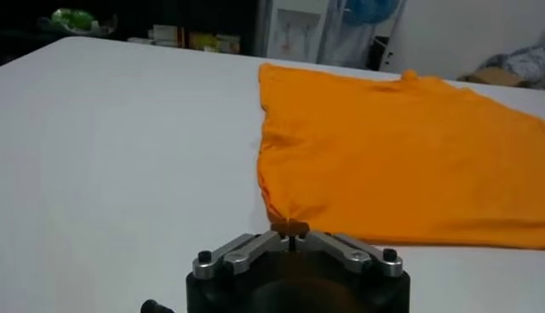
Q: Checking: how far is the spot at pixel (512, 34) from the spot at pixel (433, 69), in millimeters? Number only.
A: 569
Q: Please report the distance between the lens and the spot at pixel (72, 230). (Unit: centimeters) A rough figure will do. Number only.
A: 21
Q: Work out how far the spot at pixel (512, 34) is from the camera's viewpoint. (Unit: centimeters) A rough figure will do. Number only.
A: 203
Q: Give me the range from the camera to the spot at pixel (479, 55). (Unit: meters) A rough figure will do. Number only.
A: 2.11
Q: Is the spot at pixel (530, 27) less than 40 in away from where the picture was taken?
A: No.
